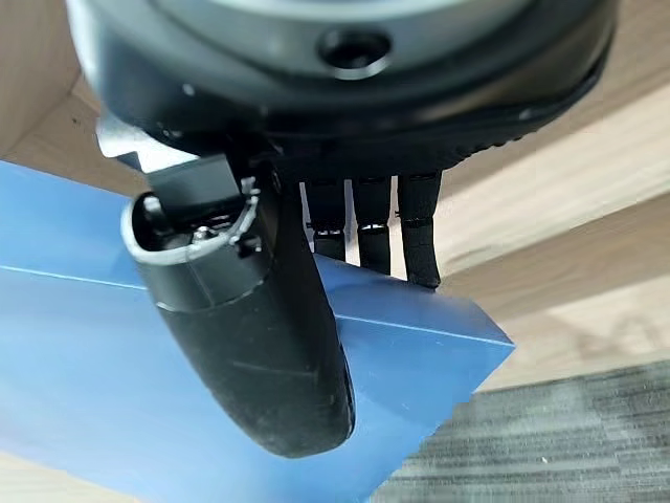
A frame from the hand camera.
Do you think the surface at <140, 50> or the surface at <70, 245> is closer to the camera? the surface at <140, 50>
Estimate the camera's range to the surface at <624, 474>. (Unit: centimeters) 45.6cm
Straight-line distance, the surface at <624, 474> to the surface at <70, 245>? (Unit: centimeters) 70.0cm
